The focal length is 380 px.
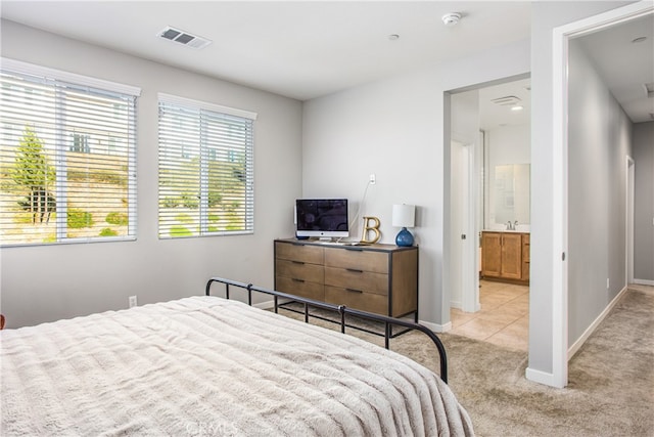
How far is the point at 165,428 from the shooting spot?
1061 millimetres

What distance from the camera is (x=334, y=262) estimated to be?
416 centimetres

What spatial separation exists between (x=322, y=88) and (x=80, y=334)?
366 centimetres

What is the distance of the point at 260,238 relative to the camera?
469 cm

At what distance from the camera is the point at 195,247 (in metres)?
4.06

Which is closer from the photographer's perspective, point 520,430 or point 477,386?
point 520,430

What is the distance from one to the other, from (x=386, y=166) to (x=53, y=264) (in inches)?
128

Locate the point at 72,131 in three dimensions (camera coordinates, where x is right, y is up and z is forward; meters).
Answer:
(-2.16, 0.74, 3.24)

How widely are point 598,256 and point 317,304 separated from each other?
11.1 feet

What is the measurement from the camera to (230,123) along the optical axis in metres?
4.41

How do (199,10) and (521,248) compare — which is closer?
(199,10)

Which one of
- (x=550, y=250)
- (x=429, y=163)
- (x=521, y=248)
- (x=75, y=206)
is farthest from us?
(x=521, y=248)

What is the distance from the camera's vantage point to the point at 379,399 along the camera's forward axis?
1.24 meters

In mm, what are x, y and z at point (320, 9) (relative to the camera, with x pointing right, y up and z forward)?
(-48, 1504, 2762)

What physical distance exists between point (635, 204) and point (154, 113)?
7.26 meters

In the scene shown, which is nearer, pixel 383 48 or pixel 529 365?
pixel 529 365

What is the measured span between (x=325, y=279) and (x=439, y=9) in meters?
2.77

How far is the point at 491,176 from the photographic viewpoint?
7.02 m

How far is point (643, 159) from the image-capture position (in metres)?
6.17

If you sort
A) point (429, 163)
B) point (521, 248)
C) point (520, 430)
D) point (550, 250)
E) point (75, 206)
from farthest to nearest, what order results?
point (521, 248), point (429, 163), point (75, 206), point (550, 250), point (520, 430)

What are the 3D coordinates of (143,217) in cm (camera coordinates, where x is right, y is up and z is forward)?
(-175, 1, 366)

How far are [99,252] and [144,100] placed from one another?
148cm

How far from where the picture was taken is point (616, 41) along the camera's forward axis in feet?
10.7
